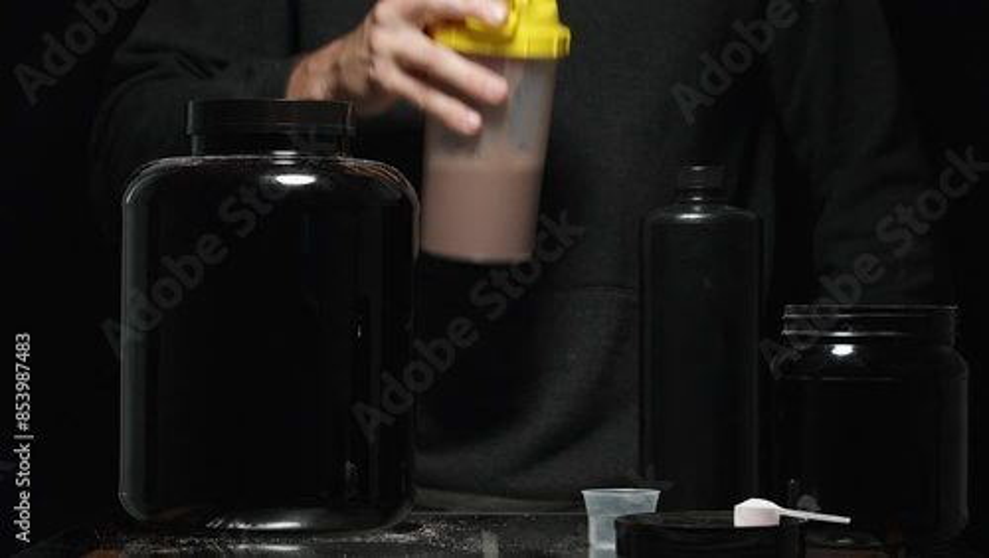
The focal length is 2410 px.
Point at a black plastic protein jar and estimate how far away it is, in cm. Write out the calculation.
Position in the image: (268, 325)
Edge pixels: (264, 527), (271, 103)
Size in the image = √((271 − 264)² + (527 − 103)²) = 424 px
Physical size ≈ 30.6 cm
Distance = focal length × physical size ÷ size in the image = 2410 × 30.6 ÷ 424 = 173.9 cm
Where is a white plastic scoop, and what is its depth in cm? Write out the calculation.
Position in the image: (774, 513)
Edge pixels: (736, 511), (851, 519)
Size in the image = √((851 − 736)² + (519 − 511)²) = 115 px
Physical size ≈ 7.9 cm
Distance = focal length × physical size ÷ size in the image = 2410 × 7.9 ÷ 115 = 165.6 cm
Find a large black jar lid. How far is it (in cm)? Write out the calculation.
Position in the image: (268, 117)
Edge pixels: (186, 115), (351, 117)
Size in the image = √((351 − 186)² + (117 − 115)²) = 165 px
Physical size ≈ 12.0 cm
Distance = focal length × physical size ÷ size in the image = 2410 × 12.0 ÷ 165 = 175.3 cm
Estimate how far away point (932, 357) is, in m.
1.802
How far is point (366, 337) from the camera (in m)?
1.764
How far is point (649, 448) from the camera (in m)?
1.896
